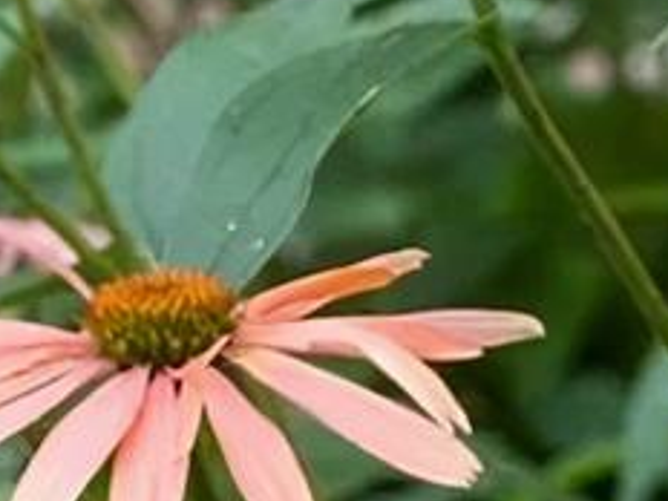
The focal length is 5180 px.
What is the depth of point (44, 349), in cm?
69.4
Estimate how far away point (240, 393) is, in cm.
68.9
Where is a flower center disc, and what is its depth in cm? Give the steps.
Pixel: (159, 315)
Edge pixels: (82, 326), (237, 306)
Span in the image = sqrt((237 - 82)^2 + (326 - 306)^2) = 156 px
Actual span ≈ 2.1 cm
Distance from the camera = focal length * actual span / span in the image = 5180 * 2.1 / 156 = 69.7 cm
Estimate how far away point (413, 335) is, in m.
0.682
